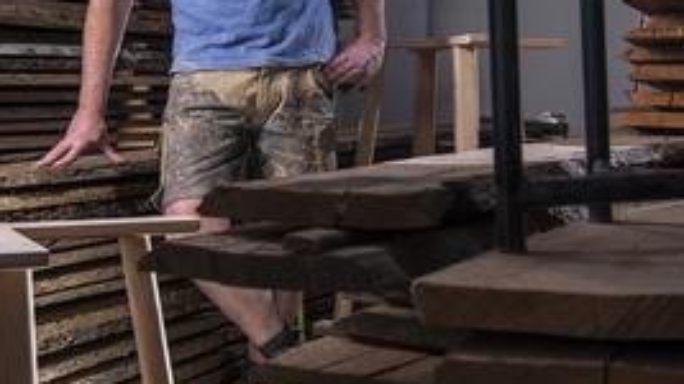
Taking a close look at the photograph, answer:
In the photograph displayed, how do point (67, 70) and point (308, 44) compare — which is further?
point (67, 70)

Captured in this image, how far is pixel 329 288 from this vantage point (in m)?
1.35

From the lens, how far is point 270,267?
4.61 ft

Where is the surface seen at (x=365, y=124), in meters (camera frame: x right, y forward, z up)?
(0.10, 5.35, 0.31)

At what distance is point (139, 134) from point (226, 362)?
1.06 meters

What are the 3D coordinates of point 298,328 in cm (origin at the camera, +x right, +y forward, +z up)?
(-16, 432, -50)

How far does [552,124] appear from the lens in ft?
21.9

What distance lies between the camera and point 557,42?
5973 millimetres

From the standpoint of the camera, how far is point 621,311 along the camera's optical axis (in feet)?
3.36

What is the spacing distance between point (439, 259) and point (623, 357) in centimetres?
46

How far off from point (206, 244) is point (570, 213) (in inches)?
44.5

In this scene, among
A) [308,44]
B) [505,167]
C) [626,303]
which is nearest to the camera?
[626,303]

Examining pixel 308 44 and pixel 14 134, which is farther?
pixel 14 134

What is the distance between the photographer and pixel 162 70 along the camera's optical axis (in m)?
4.87

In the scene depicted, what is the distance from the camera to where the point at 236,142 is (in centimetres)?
356

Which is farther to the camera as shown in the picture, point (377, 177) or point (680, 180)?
point (377, 177)

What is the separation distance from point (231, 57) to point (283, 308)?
0.79 m

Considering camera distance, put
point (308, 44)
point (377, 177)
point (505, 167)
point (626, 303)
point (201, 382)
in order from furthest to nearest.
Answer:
point (201, 382)
point (308, 44)
point (377, 177)
point (505, 167)
point (626, 303)

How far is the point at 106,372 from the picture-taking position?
12.4ft

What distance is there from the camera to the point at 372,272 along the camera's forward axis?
4.42ft

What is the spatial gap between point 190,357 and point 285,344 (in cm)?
79

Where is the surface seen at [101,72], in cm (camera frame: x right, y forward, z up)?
(-76, 365, 38)

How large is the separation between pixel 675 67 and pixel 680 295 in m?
3.76
